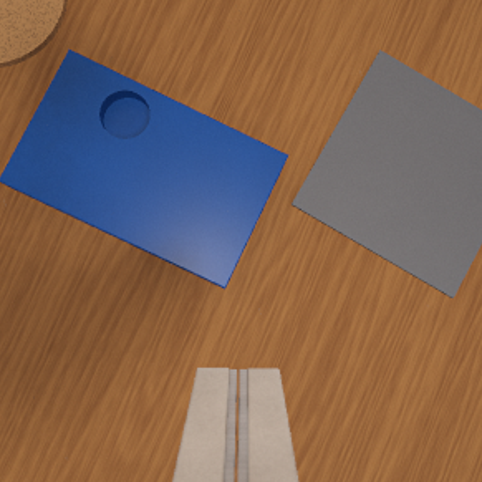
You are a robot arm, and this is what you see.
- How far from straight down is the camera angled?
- about 9°
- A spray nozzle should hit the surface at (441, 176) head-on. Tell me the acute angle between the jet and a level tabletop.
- about 90°
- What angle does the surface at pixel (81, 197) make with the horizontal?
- about 0°
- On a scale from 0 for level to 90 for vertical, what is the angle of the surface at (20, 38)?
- about 0°
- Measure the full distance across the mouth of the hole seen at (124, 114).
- about 27 mm
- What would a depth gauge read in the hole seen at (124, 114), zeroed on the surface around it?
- about 8 mm
